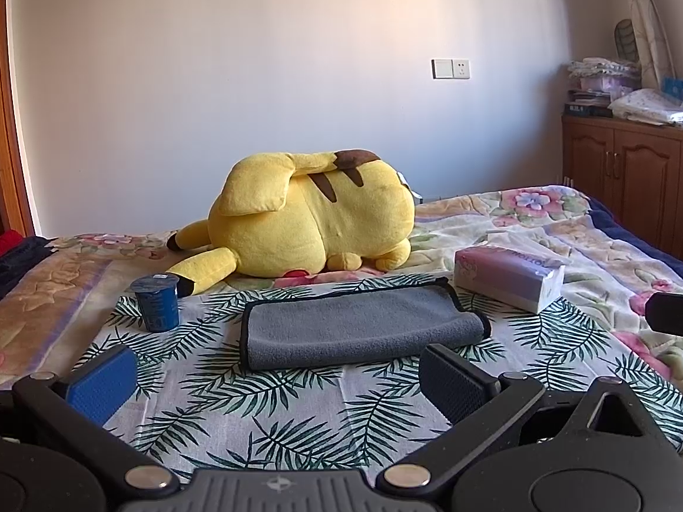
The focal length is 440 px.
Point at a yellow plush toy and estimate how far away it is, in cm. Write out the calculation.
Position in the image: (312, 219)
Opposite edges: (206, 218), (415, 210)
Span in pixels = sqrt((415 - 206)**2 + (218 - 210)**2) = 209 px
Physical span ~ 37.3 cm
Distance from the camera = focal length * physical span / span in pixels = 440 * 37.3 / 209 = 78.5 cm
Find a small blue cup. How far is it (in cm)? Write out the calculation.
Position in the image: (158, 302)
Opposite edges: (157, 274), (157, 332)
Span in pixels = 332 - 274 = 58 px
Physical span ~ 7.8 cm
Distance from the camera = focal length * physical span / span in pixels = 440 * 7.8 / 58 = 59.2 cm
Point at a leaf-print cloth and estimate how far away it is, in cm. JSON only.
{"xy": [277, 416], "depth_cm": 38.6}
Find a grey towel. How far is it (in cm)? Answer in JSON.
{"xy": [360, 325], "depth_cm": 52.3}
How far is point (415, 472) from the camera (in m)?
0.060
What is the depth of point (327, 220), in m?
0.758
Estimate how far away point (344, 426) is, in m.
0.363
